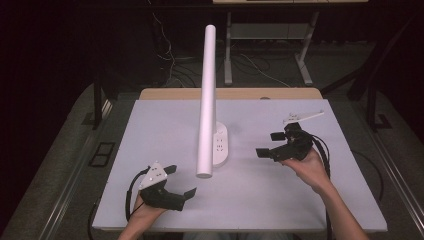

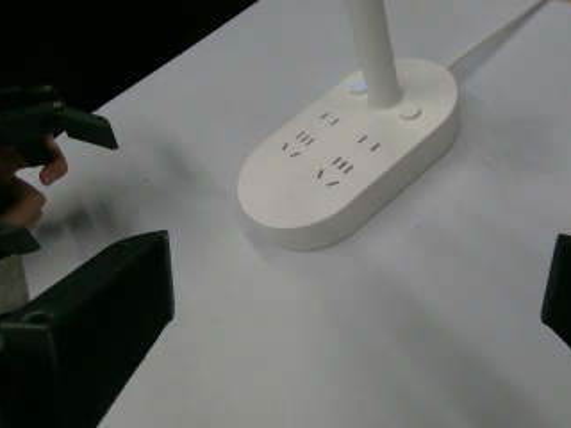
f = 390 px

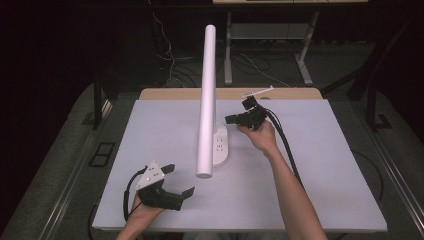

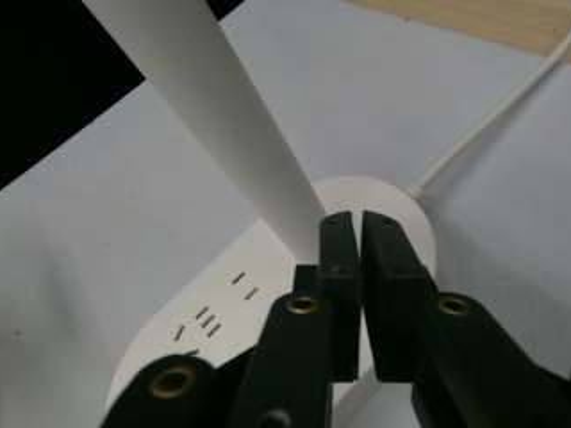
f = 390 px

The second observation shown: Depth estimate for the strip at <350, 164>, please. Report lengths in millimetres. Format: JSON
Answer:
{"value_mm": 254}
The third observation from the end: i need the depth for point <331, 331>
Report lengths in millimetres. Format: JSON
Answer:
{"value_mm": 228}
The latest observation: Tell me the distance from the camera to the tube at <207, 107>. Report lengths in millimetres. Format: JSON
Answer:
{"value_mm": 101}
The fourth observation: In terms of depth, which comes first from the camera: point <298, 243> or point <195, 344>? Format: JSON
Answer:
{"value": "point <298, 243>"}
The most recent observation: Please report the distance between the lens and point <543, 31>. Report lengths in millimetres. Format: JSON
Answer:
{"value_mm": 245}
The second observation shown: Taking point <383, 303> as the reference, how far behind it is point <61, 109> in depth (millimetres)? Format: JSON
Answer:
{"value_mm": 74}
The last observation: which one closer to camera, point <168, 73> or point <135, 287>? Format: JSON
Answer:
{"value": "point <168, 73>"}
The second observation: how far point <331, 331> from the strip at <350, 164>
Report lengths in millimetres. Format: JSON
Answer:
{"value_mm": 106}
